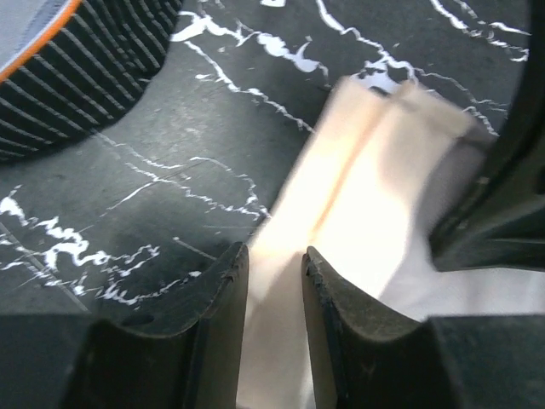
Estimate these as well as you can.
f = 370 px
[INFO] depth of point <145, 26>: 5.3 inches
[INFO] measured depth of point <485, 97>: 7.6 inches
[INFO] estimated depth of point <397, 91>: 7.0 inches
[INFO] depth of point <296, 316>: 6.2 inches
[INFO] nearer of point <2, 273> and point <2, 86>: Point <2, 86>
